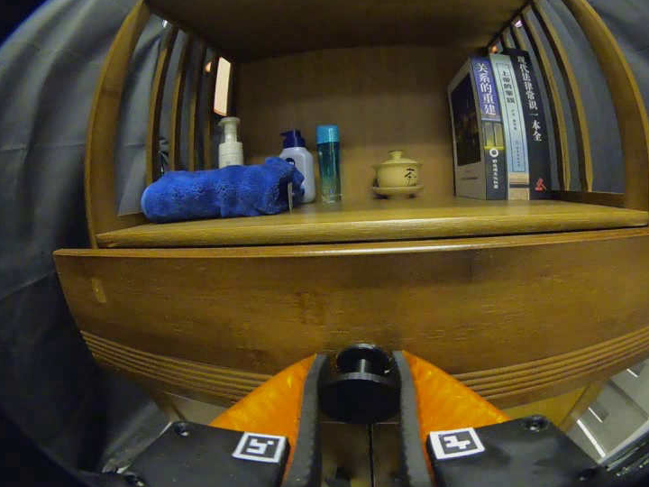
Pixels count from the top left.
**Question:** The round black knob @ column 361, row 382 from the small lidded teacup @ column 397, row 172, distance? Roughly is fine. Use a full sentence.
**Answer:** Between the round black knob @ column 361, row 382 and the small lidded teacup @ column 397, row 172, the distance is 40 centimetres.

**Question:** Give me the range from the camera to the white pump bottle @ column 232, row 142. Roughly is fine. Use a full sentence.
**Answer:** The estimated depth of the white pump bottle @ column 232, row 142 from the camera is 49 centimetres.

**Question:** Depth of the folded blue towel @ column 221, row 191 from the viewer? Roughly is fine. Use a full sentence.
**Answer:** The estimated depth of the folded blue towel @ column 221, row 191 from the camera is 29 centimetres.

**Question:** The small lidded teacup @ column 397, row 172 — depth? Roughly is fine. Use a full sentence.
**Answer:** From the viewpoint of this photo, the small lidded teacup @ column 397, row 172 is 45 centimetres away.

